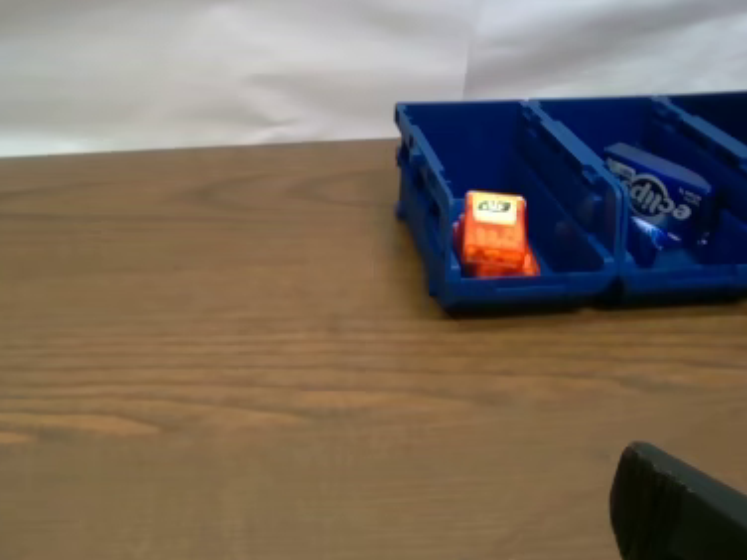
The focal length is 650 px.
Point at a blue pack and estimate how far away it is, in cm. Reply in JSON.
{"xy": [670, 191], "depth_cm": 41.7}
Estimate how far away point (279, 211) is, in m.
0.511
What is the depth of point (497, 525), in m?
0.273
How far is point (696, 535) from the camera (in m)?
0.073
